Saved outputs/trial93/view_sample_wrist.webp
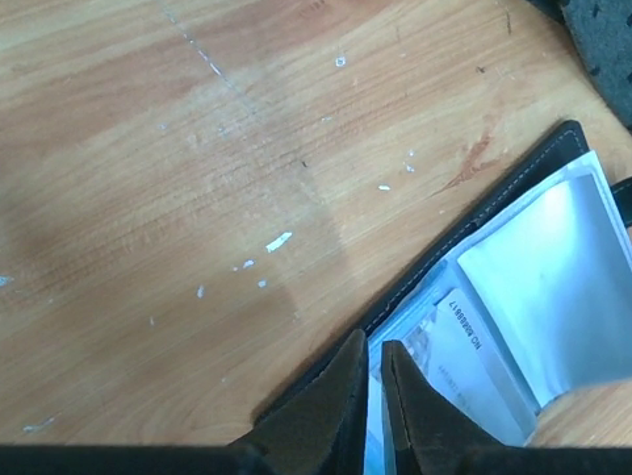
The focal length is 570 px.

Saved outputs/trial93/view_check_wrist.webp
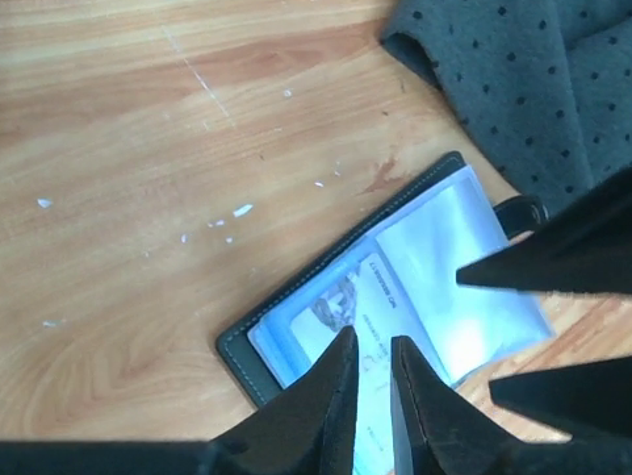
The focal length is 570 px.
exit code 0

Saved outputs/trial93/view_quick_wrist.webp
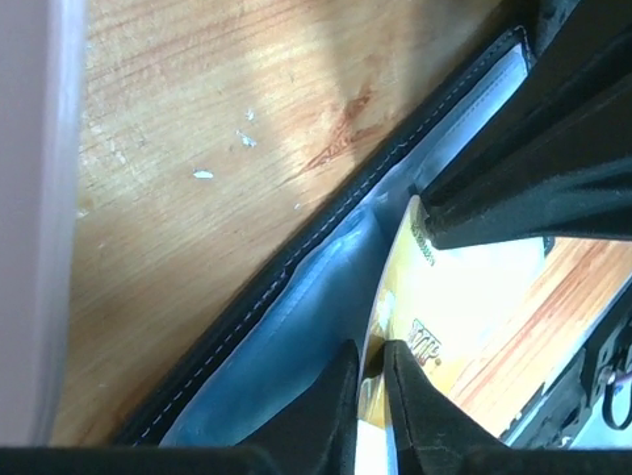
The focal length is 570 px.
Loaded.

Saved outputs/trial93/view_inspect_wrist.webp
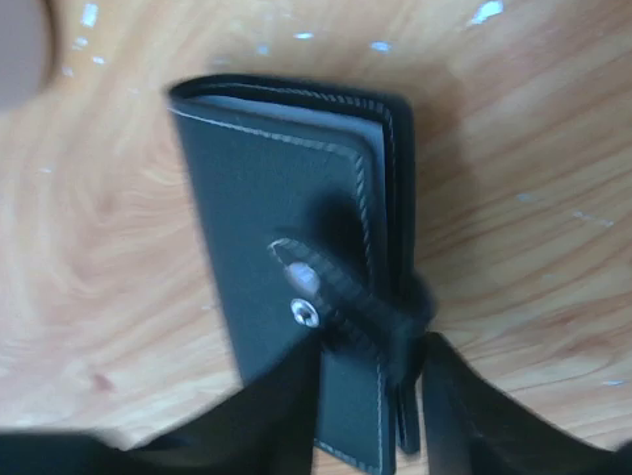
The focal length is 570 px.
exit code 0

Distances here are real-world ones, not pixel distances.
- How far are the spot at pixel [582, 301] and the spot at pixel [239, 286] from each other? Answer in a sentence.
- In the real scene, the spot at pixel [582, 301] and the spot at pixel [239, 286] are separated by 0.089 m, point to point.
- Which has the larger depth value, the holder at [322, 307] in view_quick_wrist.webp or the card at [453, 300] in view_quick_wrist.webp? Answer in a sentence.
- Depth comparison of the holder at [322, 307] in view_quick_wrist.webp and the card at [453, 300] in view_quick_wrist.webp: the farther is the card.
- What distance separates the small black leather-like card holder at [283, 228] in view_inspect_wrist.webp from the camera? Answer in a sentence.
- From the lens, the small black leather-like card holder at [283, 228] in view_inspect_wrist.webp is about 0.135 m away.
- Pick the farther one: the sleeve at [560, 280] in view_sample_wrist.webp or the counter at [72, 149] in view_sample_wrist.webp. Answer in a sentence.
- Looking at the sleeve at [560, 280] in view_sample_wrist.webp and the counter at [72, 149] in view_sample_wrist.webp, the one further back is the sleeve.
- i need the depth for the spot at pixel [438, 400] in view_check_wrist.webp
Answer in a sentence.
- Seen from the camera, the spot at pixel [438, 400] in view_check_wrist.webp lies at a depth of 0.094 m.
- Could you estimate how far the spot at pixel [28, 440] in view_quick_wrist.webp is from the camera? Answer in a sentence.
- The spot at pixel [28, 440] in view_quick_wrist.webp is at a depth of 0.102 m.
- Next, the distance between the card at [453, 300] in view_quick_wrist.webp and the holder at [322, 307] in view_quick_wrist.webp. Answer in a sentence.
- The Euclidean distance from the card at [453, 300] in view_quick_wrist.webp to the holder at [322, 307] in view_quick_wrist.webp measures 0.053 m.
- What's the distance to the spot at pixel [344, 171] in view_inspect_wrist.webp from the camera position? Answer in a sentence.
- The spot at pixel [344, 171] in view_inspect_wrist.webp is at a depth of 0.114 m.
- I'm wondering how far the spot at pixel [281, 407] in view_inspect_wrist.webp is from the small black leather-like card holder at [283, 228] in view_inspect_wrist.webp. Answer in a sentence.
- The spot at pixel [281, 407] in view_inspect_wrist.webp lies at a distance from the small black leather-like card holder at [283, 228] in view_inspect_wrist.webp of about 0.051 m.
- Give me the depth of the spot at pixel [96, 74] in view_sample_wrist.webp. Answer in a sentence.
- Looking through the camera, the spot at pixel [96, 74] in view_sample_wrist.webp is about 0.140 m away.
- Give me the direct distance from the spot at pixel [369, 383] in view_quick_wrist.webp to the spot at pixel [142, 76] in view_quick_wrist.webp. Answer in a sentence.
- The 3D distance between the spot at pixel [369, 383] in view_quick_wrist.webp and the spot at pixel [142, 76] in view_quick_wrist.webp comes to 0.065 m.
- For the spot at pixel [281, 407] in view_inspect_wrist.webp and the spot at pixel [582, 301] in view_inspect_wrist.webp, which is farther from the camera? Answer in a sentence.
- For the spot at pixel [281, 407] in view_inspect_wrist.webp versus the spot at pixel [582, 301] in view_inspect_wrist.webp, the deeper object is the spot at pixel [582, 301] in view_inspect_wrist.webp.
